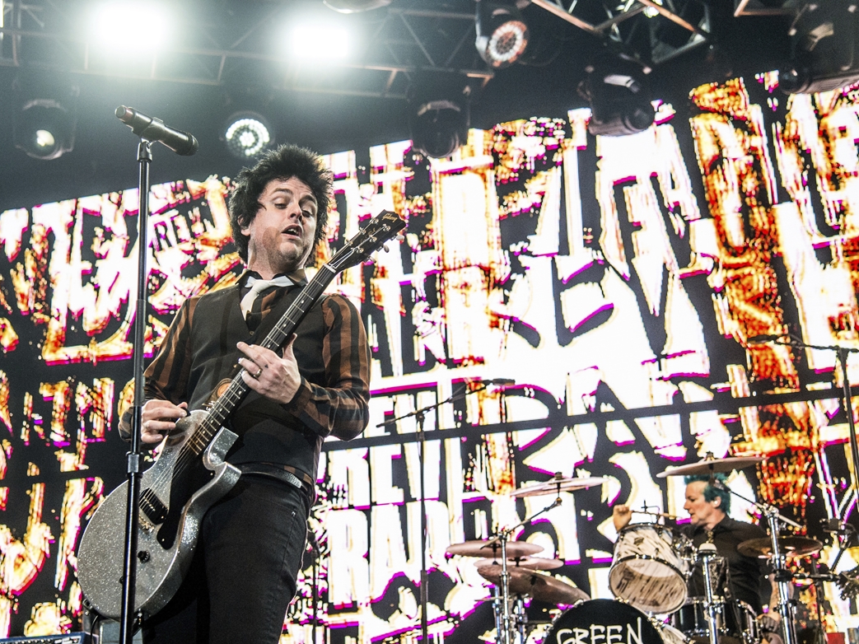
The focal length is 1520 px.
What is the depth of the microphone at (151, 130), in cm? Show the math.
Edges: (115, 112), (197, 148)
Physical size parallel to the image plane ~ 16.9 cm
Size in pixels = sqrt((197 - 115)**2 + (148 - 112)**2) = 90 px
Distance = focal length * physical size / size in pixels = 1520 * 16.9 / 90 = 285.4 cm
